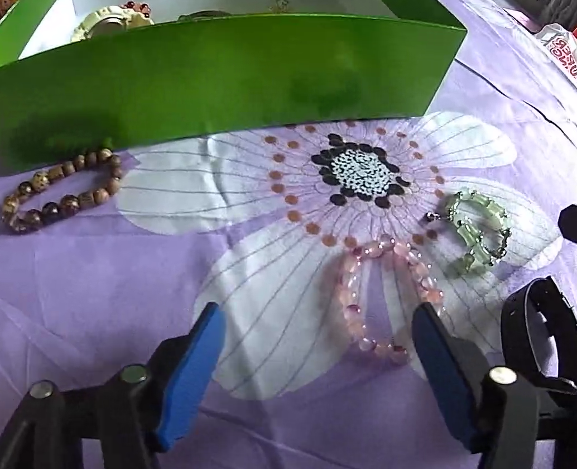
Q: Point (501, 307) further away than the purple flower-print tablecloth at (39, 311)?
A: yes
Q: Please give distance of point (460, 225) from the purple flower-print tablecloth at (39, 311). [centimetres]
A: Straight line: 21.7 centimetres.
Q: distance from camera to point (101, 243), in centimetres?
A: Roughly 14.7 centimetres.
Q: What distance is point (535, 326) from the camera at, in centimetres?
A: Depth: 15.1 centimetres.
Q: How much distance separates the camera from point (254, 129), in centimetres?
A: Close to 18.8 centimetres.
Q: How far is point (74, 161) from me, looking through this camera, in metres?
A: 0.160 metres or so.
